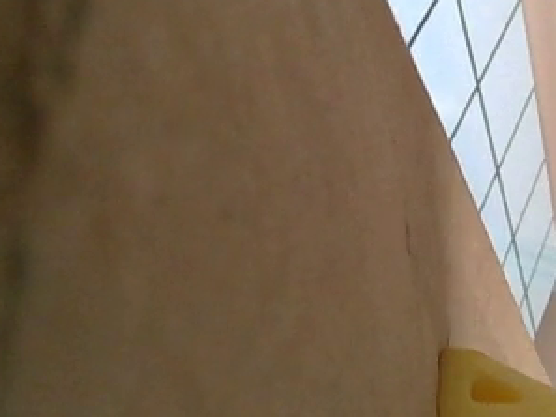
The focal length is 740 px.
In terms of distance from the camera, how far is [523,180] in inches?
25.51

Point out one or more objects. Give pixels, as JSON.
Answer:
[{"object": "paper box", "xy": [88, 141]}]

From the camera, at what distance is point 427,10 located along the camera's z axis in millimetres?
421

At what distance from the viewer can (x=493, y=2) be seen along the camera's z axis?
0.503 m

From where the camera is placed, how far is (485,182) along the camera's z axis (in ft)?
1.859

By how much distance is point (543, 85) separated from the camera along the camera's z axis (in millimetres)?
648

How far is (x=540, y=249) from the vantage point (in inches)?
29.42

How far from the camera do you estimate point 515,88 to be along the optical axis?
1.900ft
